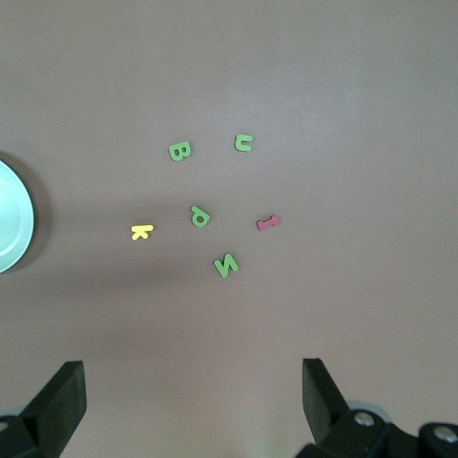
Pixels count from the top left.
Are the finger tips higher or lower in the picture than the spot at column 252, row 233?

Lower.

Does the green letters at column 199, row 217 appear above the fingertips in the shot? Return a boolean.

True.

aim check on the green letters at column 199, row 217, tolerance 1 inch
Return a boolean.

False

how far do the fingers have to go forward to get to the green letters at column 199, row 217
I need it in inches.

16.5 inches.

